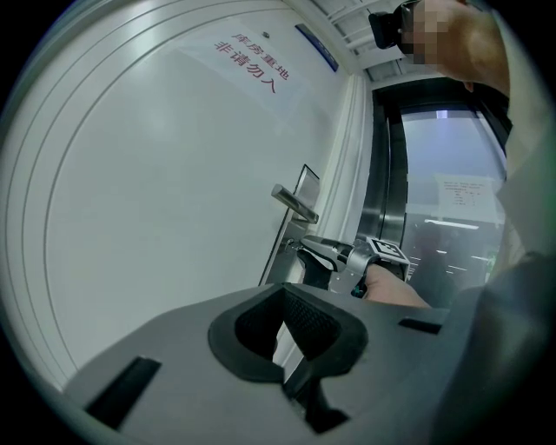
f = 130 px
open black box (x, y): No open black box in this image.
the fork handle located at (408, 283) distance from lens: No fork handle in this image.
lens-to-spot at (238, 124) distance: 8.1 inches.
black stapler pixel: Not in this picture.
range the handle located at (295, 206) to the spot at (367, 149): 23.7 inches.
